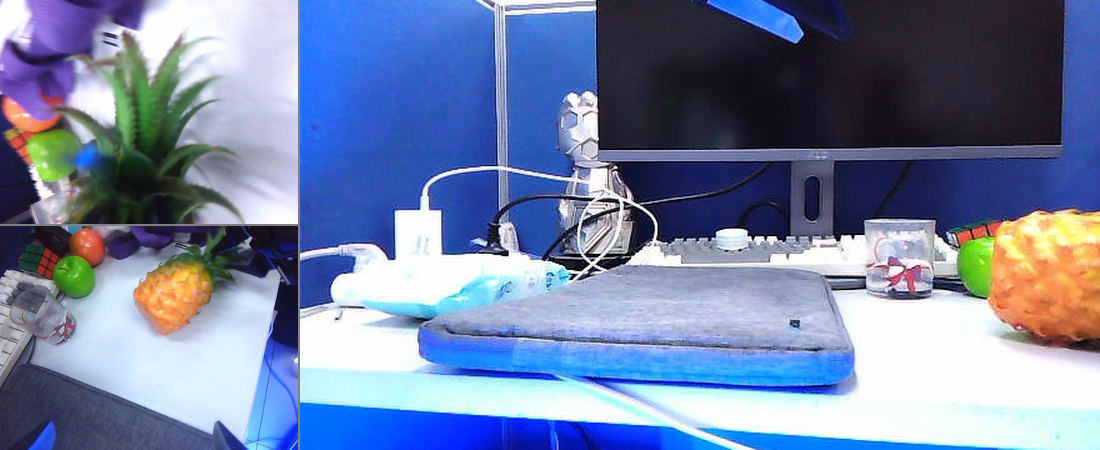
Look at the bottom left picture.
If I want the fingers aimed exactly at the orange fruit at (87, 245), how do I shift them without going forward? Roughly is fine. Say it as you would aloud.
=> Left by one hundred thirty-one millimetres, up by thirty-four millimetres
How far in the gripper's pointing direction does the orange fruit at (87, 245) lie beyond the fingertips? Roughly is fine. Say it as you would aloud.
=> Four hundred twelve millimetres
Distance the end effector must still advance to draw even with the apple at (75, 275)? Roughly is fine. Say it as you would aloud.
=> Three hundred fifty-three millimetres
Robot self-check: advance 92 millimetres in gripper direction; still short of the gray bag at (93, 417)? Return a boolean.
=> True
